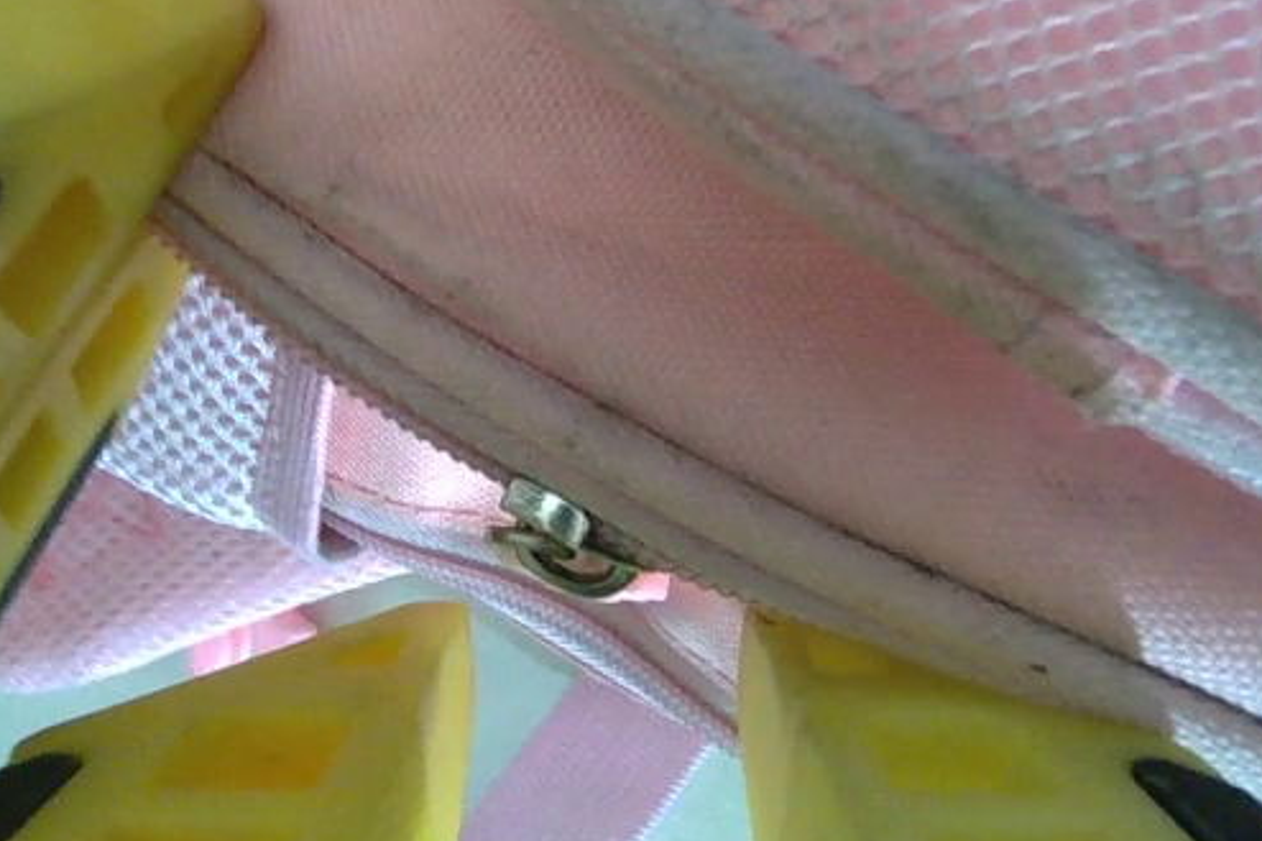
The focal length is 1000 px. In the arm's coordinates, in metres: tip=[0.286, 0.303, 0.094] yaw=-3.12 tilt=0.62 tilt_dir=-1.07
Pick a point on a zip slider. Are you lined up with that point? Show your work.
Zip slider: at (588, 578)
Where the gripper would land, going straight down: (667, 608)
Offset right in the picture ~ -0.003 m
Offset up in the picture ~ 0.007 m
Picture right, in the arm's axes = (cos(yaw), sin(yaw)) = (cos(-3.12), sin(-3.12)) = (-1.000, -0.022)
Picture up, in the arm's axes = (-sin(yaw), cos(yaw)) = (0.022, -1.000)
Move = offset right * picture right + offset up * picture up = -0.003 * (-1.000, -0.022) + 0.007 * (0.022, -1.000) = (0.003, -0.007) m
New position = tip + move = (0.286, 0.303) + (0.003, -0.007) = (0.289, 0.296) m
Distance to move = sqrt(0.003**2 + (-0.007)**2) = 0.008 m
Lined up (within 0.02 m)? 0.008 < 0.02, so yes
